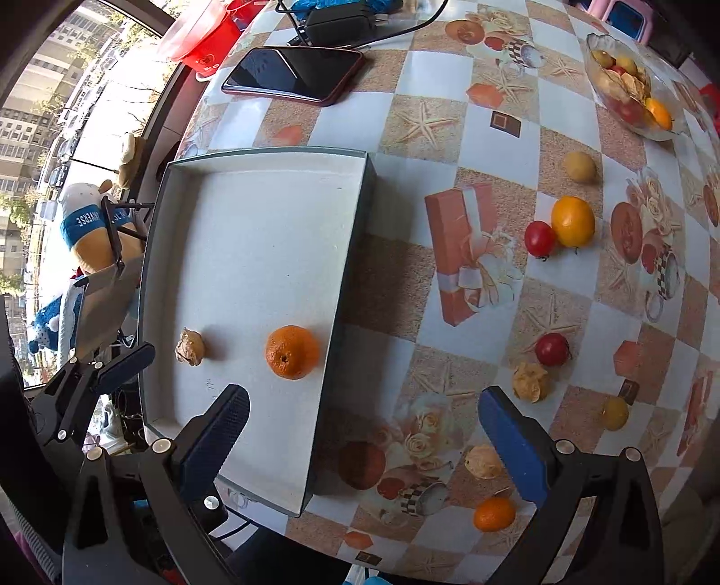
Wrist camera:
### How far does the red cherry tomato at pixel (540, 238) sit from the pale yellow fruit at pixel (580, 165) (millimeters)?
approx 70 millimetres

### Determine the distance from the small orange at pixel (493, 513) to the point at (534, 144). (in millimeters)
roughly 281 millimetres

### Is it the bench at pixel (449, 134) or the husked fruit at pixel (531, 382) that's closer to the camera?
The husked fruit, I think.

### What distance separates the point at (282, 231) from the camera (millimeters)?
199 millimetres or so.

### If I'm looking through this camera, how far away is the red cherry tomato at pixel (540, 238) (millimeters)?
Close to 144 millimetres.

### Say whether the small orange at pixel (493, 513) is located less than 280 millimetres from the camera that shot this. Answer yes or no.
yes

